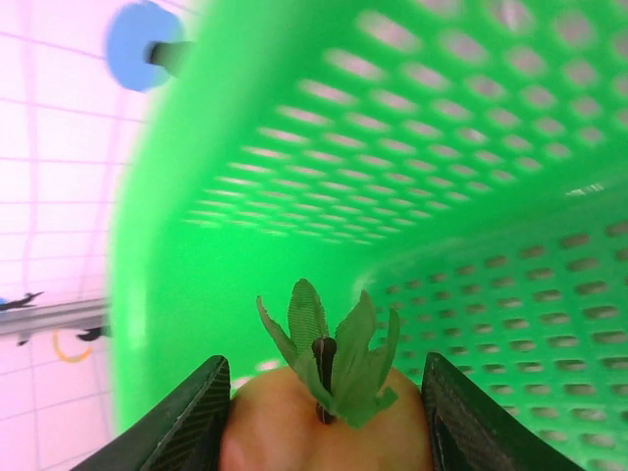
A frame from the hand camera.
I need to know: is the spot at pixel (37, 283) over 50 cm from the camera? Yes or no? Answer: Yes
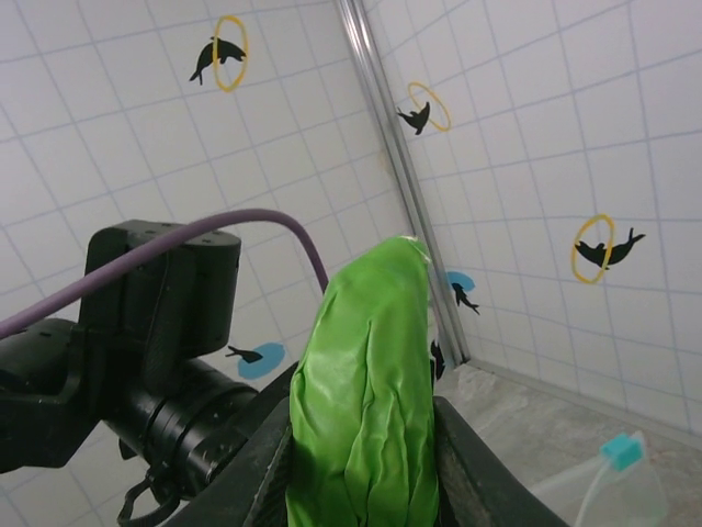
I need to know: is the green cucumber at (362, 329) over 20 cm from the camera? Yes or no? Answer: No
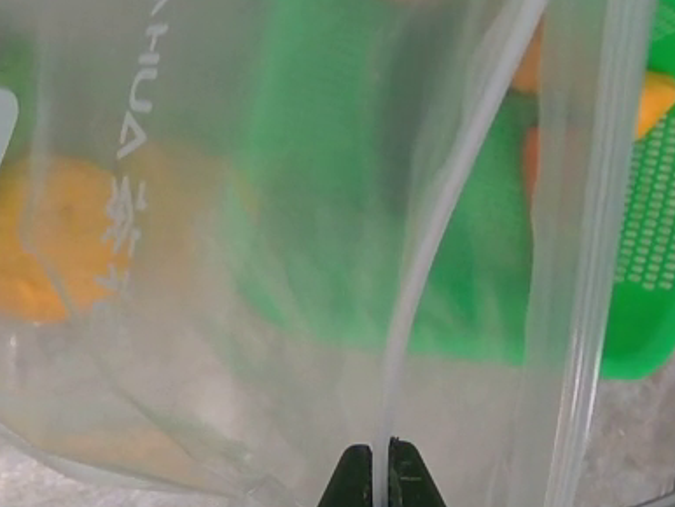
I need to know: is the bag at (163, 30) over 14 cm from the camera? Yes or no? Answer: Yes
